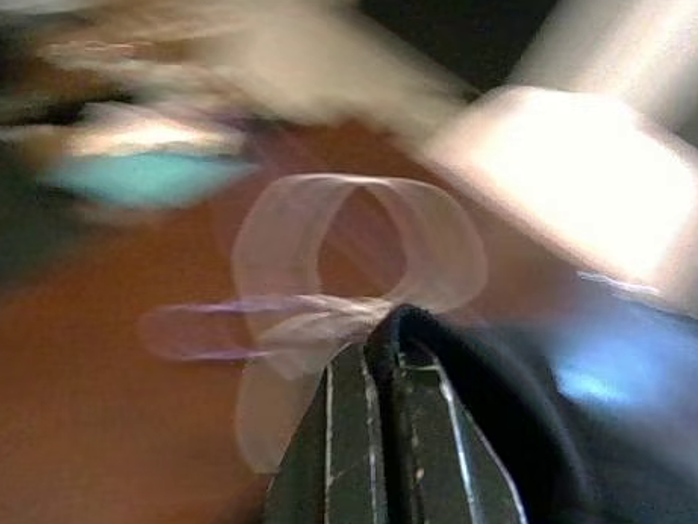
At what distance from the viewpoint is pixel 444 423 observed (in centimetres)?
7.7

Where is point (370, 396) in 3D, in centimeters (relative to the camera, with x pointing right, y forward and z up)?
(0.3, 8.3, -1.8)

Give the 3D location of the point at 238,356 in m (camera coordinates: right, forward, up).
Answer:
(-0.064, 0.352, -0.055)

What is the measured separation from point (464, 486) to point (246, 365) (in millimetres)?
293

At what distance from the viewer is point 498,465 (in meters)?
0.07

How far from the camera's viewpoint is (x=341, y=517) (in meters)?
0.07

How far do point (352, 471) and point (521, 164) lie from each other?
840mm

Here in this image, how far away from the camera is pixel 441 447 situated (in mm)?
73

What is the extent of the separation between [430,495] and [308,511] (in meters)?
0.01

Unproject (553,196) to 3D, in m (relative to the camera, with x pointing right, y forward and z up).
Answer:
(0.282, 0.860, 0.091)

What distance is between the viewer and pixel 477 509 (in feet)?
0.22

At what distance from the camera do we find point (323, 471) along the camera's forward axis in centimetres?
7.2

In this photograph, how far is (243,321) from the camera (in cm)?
37.5

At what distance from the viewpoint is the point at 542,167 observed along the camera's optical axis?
0.86 m

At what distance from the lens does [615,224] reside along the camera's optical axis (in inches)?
33.70
